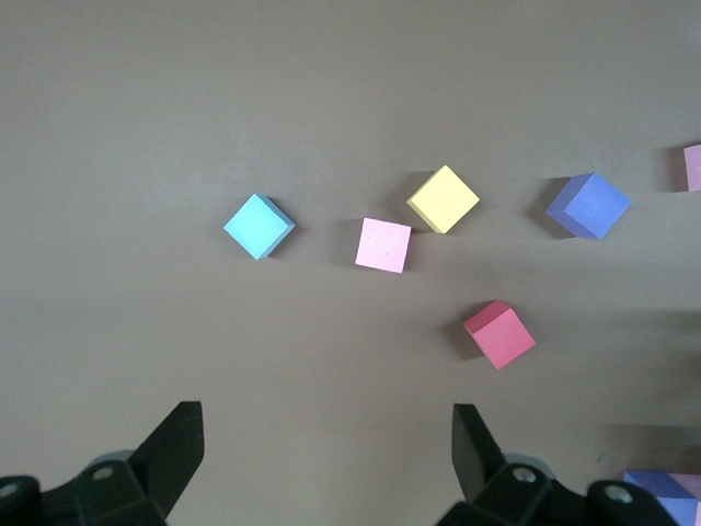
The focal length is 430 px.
To close the gap between the red-pink block at (x=495, y=328) and the pink block at (x=383, y=246) by moving only the red-pink block at (x=495, y=328), which way should the arm slide it in the image, left or right?
=> Left
Suppose the photo is turned upside down. Does the pink block at (x=383, y=246) end up nearer the top than the red-pink block at (x=495, y=328)?
=> No
Which direction, right or left as seen by the camera, moves the red-pink block at (x=495, y=328) horizontally farther from the pink block at (x=383, y=246)?
=> Right
